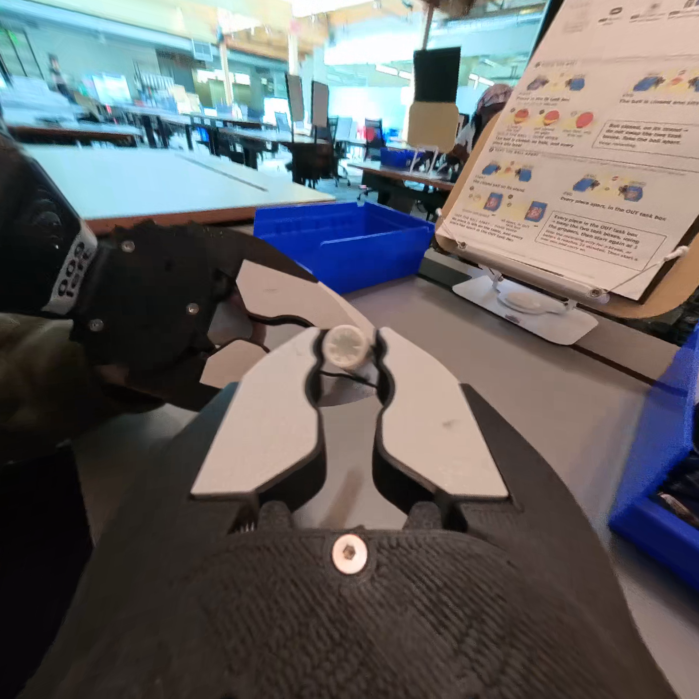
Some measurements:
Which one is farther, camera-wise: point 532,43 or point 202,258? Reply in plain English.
Measured from the camera, the farther of point 532,43 and point 202,258 is point 532,43.
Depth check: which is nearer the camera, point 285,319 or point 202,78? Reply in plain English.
Of point 285,319 and point 202,78, nearest the camera position is point 285,319.
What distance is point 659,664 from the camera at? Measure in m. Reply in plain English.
The depth of point 659,664 is 0.179m.
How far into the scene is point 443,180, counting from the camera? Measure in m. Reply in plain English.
Point 443,180 has a depth from the camera of 1.867m.
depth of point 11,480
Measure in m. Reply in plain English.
Point 11,480 sits 0.238m from the camera.
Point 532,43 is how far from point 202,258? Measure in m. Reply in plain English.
Between point 202,258 and point 532,43, the distance is 7.241m.
